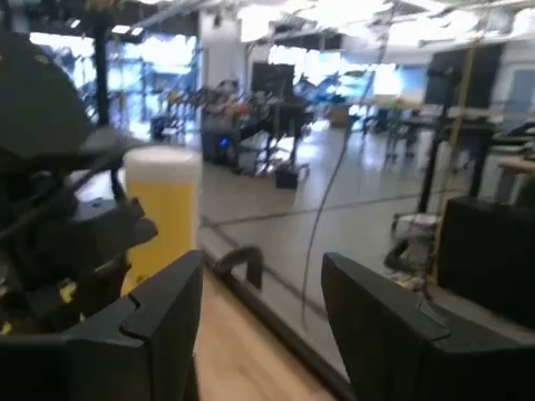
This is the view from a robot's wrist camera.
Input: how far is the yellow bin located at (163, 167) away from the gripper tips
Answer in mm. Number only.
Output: 394
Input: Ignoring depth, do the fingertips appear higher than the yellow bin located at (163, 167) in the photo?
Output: no
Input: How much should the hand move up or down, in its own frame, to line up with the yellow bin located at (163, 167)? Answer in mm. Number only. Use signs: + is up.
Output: -70
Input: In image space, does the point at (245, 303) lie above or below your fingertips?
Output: below
